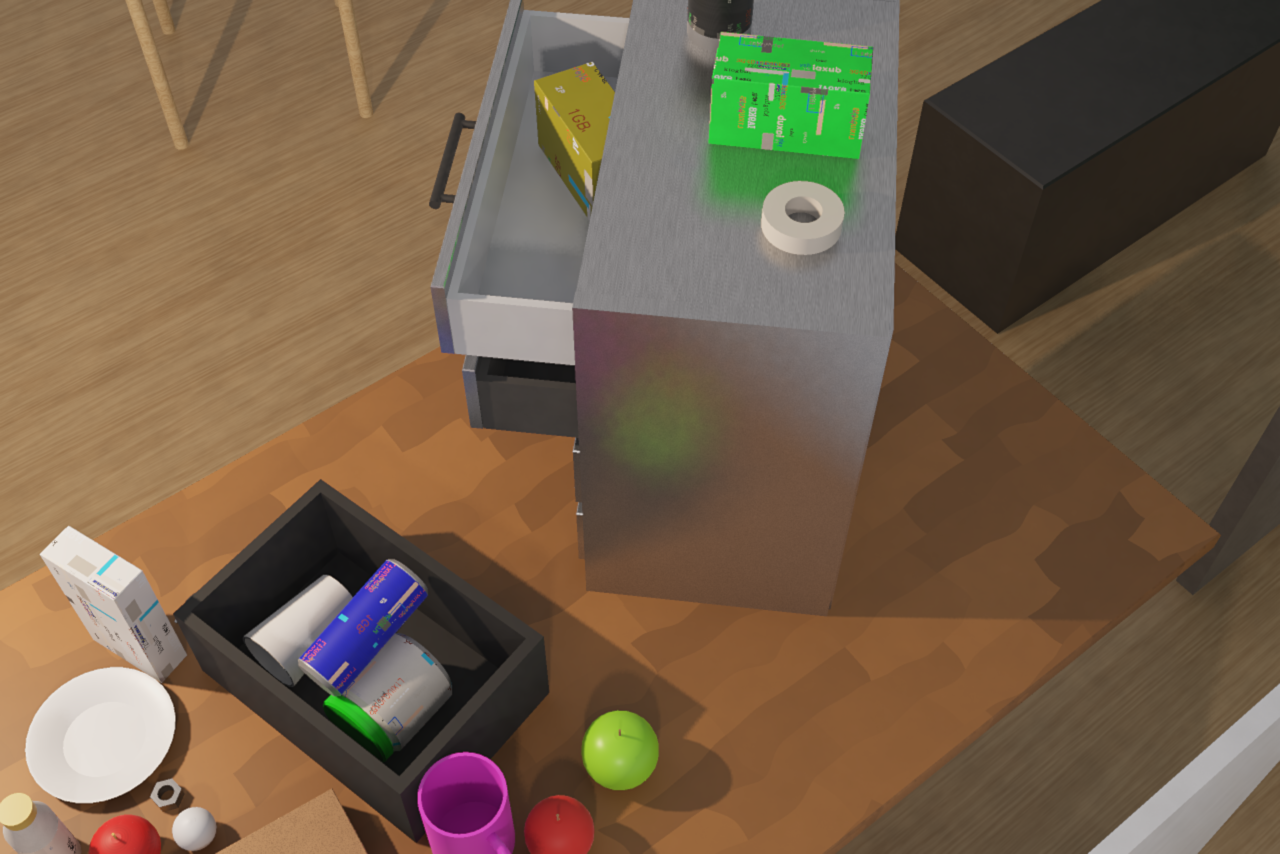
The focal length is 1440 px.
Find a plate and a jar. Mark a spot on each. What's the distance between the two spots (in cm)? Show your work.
Plate: pixel (100, 735), depth ≈ 143.6 cm
Jar: pixel (391, 697), depth ≈ 137.2 cm
Difference across the image ≈ 30.7 cm
Depth difference = 143.6 - 137.2 = 6.4 cm
Total distance = √(difference across the image² + depth difference²) = √(30.7² + 6.4²) = 31.4 cm
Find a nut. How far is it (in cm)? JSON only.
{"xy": [162, 790], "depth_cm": 140.0}
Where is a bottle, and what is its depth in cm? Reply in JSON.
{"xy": [35, 827], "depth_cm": 128.4}
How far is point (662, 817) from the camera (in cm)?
139.3
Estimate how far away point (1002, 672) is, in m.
1.487
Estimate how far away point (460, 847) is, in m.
1.284
